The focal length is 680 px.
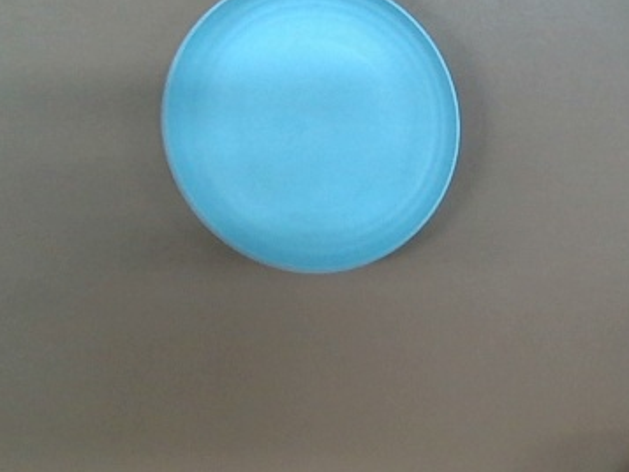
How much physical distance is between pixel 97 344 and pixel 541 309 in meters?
0.345

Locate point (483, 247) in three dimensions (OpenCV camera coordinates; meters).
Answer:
(0.124, 0.008, 0.489)

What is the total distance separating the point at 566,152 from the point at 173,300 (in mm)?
311

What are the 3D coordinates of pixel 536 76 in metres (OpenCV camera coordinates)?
(0.150, -0.108, 0.448)

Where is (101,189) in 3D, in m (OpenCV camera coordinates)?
(-0.152, -0.034, 0.517)

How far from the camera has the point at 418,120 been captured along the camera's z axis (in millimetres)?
465

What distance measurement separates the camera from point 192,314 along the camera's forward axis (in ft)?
1.762

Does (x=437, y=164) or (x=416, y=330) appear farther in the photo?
(x=416, y=330)

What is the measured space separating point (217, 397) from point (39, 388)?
0.475 ft

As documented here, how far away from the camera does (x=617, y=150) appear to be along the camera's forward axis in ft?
1.487

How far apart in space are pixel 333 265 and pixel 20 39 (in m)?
0.263

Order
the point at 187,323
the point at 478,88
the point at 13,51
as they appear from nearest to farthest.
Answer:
1. the point at 478,88
2. the point at 13,51
3. the point at 187,323

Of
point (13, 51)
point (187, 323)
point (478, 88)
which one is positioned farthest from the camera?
point (187, 323)

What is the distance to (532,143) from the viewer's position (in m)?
0.461

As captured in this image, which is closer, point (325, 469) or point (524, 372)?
point (524, 372)

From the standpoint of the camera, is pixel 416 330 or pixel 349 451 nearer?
pixel 416 330

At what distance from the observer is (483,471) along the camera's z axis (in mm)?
545

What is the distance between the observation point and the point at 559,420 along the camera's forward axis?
1.711ft

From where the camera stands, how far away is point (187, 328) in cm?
54.1

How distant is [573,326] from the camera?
1.628 feet

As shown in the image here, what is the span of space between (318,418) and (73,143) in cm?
27.7

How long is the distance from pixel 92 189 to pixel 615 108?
0.375 m

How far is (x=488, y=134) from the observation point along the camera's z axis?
46.4 centimetres
